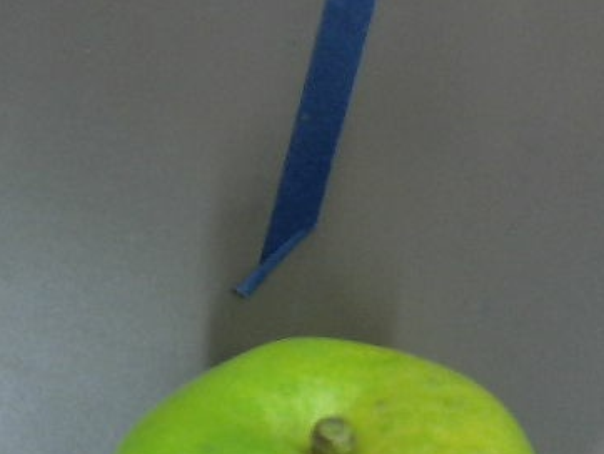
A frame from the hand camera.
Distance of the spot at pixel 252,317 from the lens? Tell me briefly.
Depth: 6.8 inches.
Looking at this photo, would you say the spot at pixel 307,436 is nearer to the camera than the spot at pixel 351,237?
yes
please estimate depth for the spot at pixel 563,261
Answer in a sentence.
The spot at pixel 563,261 sits about 6.7 inches away.
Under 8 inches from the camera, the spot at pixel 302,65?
yes
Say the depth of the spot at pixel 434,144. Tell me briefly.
Roughly 6.5 inches.
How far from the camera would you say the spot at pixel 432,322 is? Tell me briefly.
Around 6.8 inches.
